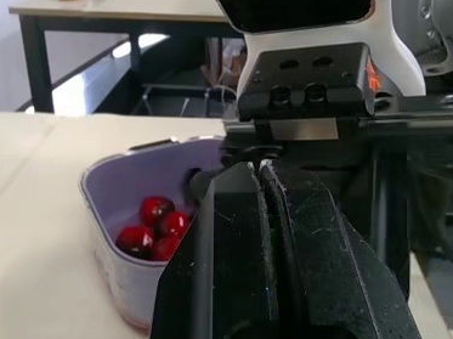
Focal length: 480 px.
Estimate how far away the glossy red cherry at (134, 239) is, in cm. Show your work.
Real span ≈ 2.8 cm
Opposite edges: (119, 234), (152, 245)
Apparent span = sqrt((152 - 119)^2 + (245 - 234)^2) = 35 px
Distance from the camera = focal length * real span / apparent span = 480 * 2.8 / 35 = 38.4 cm
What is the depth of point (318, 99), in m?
0.134
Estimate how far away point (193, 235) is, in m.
0.071
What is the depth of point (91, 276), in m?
0.376
